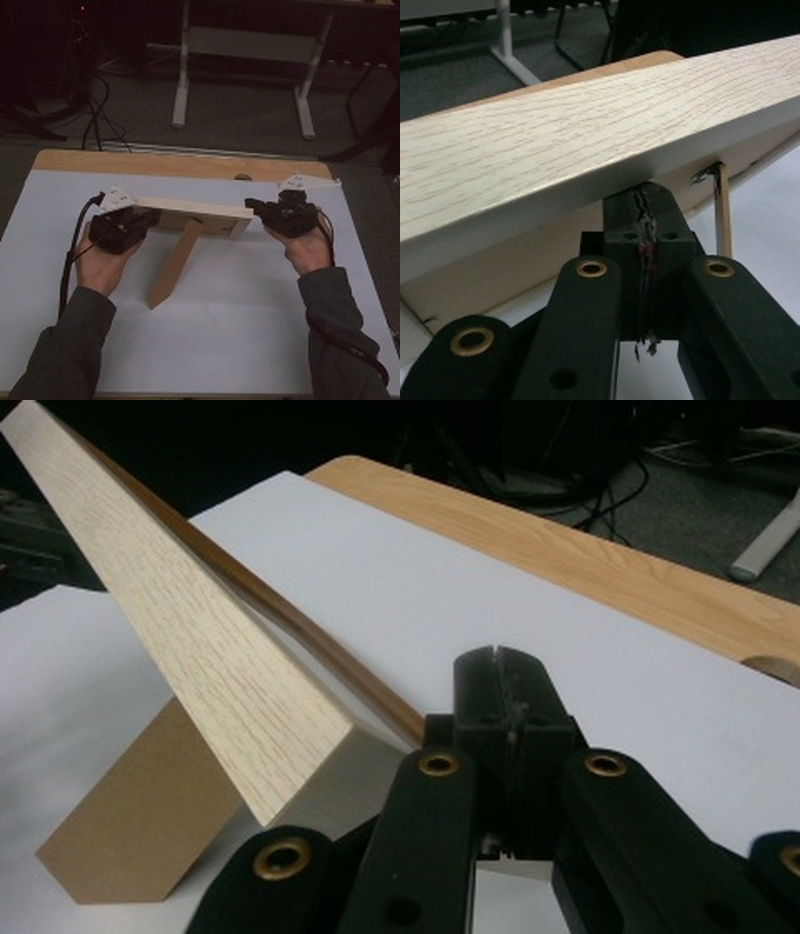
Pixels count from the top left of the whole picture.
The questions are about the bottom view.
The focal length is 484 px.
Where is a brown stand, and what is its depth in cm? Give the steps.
Location: (142, 825)
Edge pixels: (100, 778), (196, 863)
Span in pixels = sqrt((196 - 100)^2 + (863 - 778)^2) = 128 px
Actual span ≈ 5.9 cm
Distance from the camera = focal length * actual span / span in pixels = 484 * 5.9 / 128 = 22.3 cm
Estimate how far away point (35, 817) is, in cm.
28.9
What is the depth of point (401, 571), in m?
0.408
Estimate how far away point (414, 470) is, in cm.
152.3
